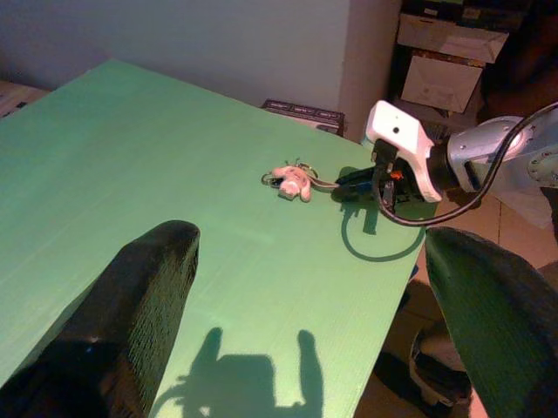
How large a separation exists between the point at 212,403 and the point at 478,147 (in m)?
0.306

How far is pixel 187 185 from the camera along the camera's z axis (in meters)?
0.437

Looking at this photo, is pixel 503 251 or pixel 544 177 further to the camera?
pixel 544 177

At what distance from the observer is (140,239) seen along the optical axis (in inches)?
3.22

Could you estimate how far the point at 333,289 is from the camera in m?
0.351

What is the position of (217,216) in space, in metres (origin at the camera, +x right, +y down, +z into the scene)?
(-0.072, 0.007, 0.407)

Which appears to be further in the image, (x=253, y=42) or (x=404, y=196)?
(x=253, y=42)

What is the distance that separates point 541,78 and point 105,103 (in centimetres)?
96.6

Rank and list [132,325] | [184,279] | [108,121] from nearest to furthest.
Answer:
[132,325]
[184,279]
[108,121]

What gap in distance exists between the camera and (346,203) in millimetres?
417

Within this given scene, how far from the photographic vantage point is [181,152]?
1.550ft

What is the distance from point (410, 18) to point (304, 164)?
62.8 cm

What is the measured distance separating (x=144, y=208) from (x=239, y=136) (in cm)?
16.3

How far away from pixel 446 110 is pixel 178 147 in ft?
2.583

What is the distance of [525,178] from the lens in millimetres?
285

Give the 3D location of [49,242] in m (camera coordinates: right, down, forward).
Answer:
(-0.252, 0.035, 0.385)

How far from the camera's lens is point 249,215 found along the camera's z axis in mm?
407

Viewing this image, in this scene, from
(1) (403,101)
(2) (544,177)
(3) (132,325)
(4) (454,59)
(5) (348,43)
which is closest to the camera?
(3) (132,325)

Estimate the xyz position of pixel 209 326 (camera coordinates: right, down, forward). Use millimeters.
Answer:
(-65, 107, 327)

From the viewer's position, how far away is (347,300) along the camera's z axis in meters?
0.344

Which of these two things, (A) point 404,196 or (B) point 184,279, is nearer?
(B) point 184,279

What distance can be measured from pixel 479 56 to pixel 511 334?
0.963 metres

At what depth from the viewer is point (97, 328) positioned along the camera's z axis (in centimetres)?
5.7
